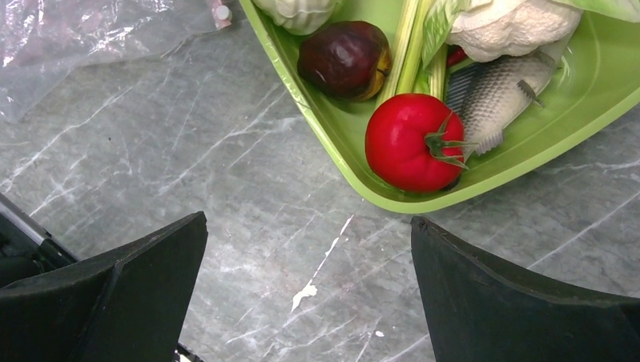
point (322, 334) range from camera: 350mm.
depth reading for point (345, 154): 295mm.
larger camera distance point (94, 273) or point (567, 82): Point (567, 82).
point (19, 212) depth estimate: 424mm.
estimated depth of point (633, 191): 314mm.
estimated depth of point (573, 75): 324mm.
